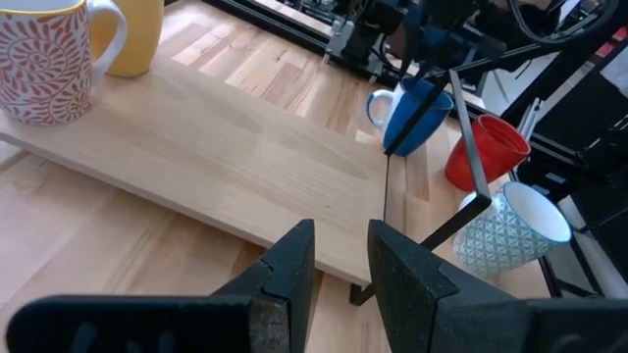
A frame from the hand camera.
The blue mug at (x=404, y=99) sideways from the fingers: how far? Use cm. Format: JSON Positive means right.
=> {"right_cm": 11.4}
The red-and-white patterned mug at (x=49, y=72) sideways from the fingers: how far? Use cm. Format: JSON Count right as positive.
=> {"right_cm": -21.2}
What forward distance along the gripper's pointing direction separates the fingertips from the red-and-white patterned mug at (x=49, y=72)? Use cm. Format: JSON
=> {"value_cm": 15.4}
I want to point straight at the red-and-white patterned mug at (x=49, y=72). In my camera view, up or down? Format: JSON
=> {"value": "up"}
